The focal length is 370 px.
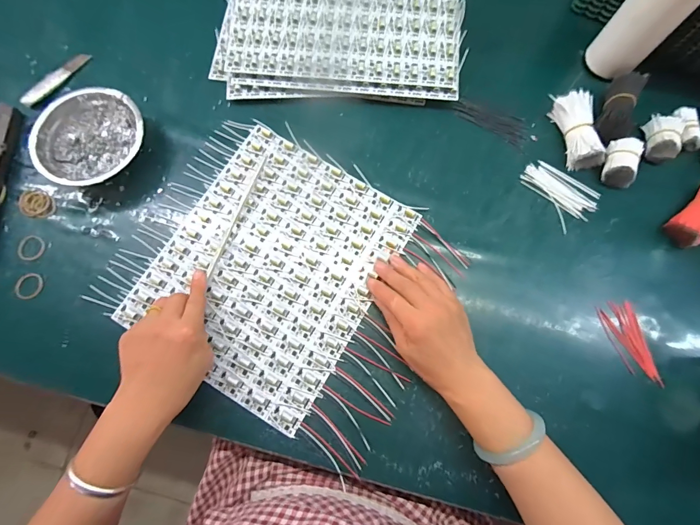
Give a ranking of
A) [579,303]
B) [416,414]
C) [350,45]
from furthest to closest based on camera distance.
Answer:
[350,45] → [579,303] → [416,414]

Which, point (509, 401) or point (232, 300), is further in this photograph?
point (232, 300)

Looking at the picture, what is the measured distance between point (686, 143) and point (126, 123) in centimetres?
71.4

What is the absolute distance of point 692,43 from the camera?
1.581 feet

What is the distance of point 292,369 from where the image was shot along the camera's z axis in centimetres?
40.0

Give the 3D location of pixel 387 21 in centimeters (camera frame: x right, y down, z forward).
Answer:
(4.9, -31.6, 48.1)

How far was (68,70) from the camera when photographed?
0.502m

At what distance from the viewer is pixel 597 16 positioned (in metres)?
0.515

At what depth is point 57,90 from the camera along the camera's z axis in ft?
1.606

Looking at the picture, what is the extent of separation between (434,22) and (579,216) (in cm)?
31.3

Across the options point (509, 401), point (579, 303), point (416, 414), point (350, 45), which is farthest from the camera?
point (350, 45)

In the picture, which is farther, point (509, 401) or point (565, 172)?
point (565, 172)

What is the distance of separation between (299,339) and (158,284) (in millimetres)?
176

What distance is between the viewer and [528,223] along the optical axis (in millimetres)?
451

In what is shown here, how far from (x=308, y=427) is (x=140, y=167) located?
37.7 cm

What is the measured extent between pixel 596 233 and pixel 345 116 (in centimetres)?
34.4

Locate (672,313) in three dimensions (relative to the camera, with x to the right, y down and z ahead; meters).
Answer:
(0.372, 0.059, 0.424)

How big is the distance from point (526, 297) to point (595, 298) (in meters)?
0.080

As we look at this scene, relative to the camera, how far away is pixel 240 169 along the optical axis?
462 millimetres

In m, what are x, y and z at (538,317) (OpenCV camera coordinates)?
(0.217, 0.063, 0.422)

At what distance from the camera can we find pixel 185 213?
448 mm

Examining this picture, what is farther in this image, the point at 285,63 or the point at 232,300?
the point at 285,63

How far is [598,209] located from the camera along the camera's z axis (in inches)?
17.85
